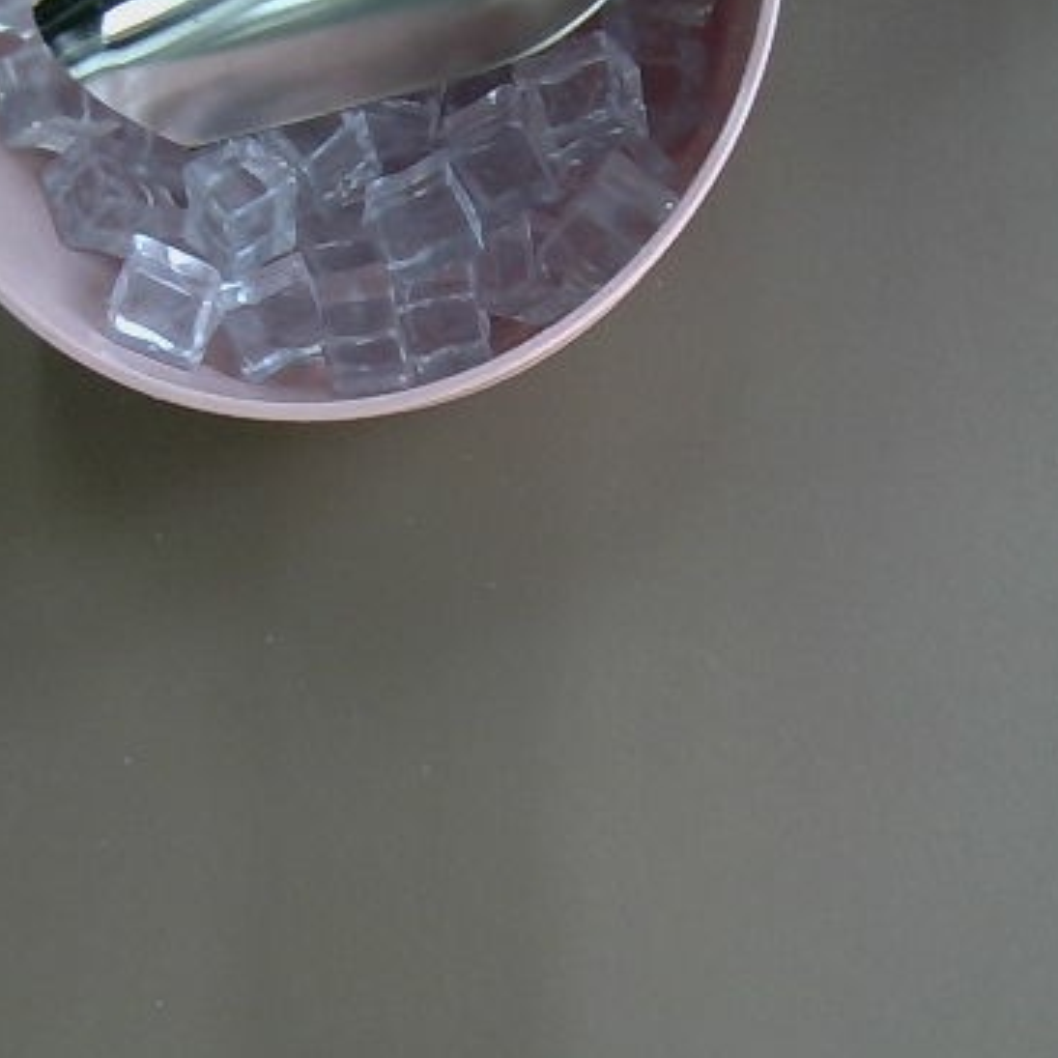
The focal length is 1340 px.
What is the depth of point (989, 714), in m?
0.37
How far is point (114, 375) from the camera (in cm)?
30.2
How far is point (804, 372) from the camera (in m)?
0.38
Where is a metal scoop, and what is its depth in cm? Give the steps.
Position in the image: (210, 33)
Edges: (44, 37), (560, 37)
Size in pixels = 560 - 44 = 516 px
Real size ≈ 12.7 cm
Distance = focal length · real size / size in pixels = 1340 · 12.7 / 516 = 33.0 cm
